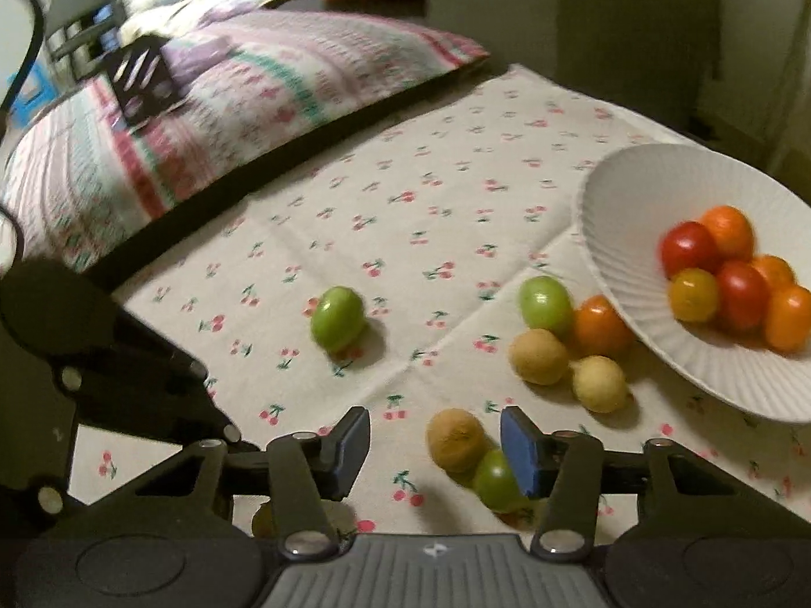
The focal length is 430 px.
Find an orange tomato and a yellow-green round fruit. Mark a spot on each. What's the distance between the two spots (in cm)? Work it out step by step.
Orange tomato: at (599, 331), depth ≈ 19.5 cm
Yellow-green round fruit: at (538, 357), depth ≈ 19.3 cm
Difference across the image ≈ 3.3 cm
Depth difference = 19.5 - 19.3 = 0.2 cm
Distance = √(difference across the image² + depth difference²) = √(3.3² + 0.2²) = 3.3 cm
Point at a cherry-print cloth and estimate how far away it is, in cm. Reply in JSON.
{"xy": [431, 213], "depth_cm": 28.7}
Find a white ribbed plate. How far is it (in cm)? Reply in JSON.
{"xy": [645, 189], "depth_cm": 25.0}
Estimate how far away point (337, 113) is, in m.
0.333
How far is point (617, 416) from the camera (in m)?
0.192
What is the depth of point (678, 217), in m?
0.250
